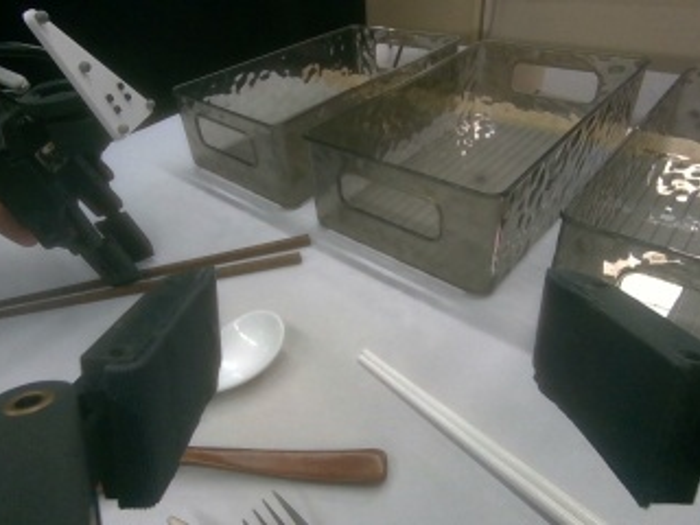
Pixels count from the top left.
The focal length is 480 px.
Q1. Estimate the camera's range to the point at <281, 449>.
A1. Around 22.7 centimetres.

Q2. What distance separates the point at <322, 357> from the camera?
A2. Somewhere near 27.8 centimetres.

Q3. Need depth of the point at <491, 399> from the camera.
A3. Around 24.9 centimetres.

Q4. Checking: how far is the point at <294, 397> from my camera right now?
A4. Around 25.8 centimetres.

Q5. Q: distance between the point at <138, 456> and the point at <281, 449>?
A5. Roughly 17.6 centimetres in a straight line.

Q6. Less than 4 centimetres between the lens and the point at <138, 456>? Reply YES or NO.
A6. NO

